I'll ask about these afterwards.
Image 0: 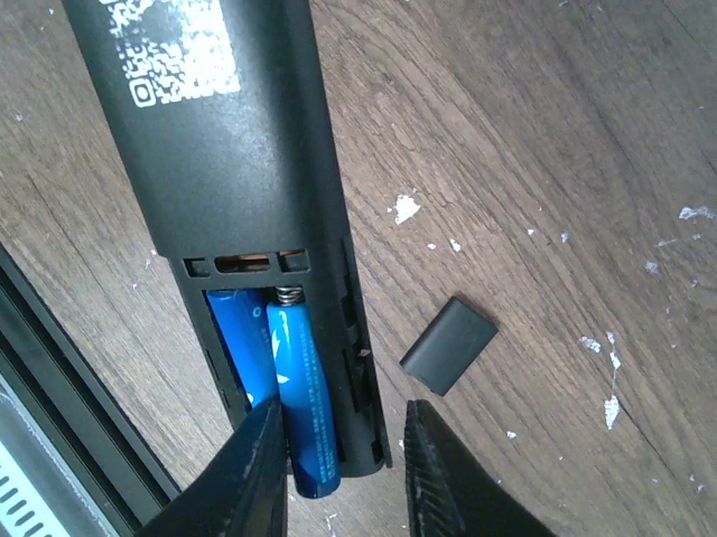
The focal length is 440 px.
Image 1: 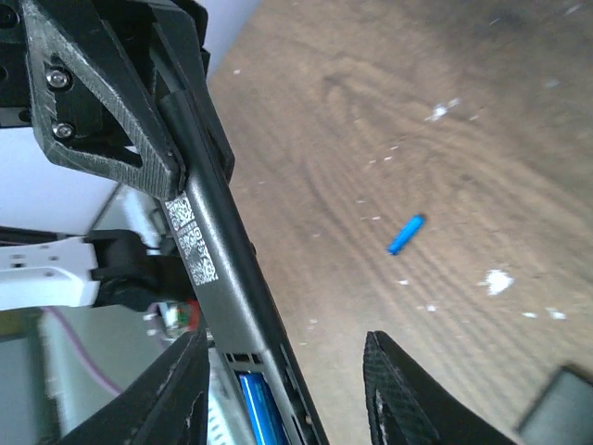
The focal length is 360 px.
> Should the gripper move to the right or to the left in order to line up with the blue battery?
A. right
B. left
A. right
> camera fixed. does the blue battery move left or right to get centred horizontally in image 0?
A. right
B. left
A. right
